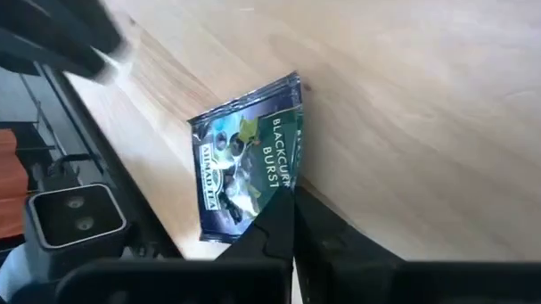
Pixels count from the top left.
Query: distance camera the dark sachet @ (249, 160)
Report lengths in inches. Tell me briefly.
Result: It's about 4.9 inches away.
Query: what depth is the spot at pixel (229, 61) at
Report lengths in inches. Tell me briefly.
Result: Around 5.4 inches.
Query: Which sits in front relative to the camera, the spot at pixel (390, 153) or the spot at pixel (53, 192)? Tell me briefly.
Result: The spot at pixel (390, 153) is the nearer one.
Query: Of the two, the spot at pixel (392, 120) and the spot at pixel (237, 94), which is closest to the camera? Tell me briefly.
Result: The spot at pixel (392, 120) is the nearer one.
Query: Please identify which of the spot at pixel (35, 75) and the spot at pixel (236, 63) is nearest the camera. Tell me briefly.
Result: I'd say the spot at pixel (236, 63).
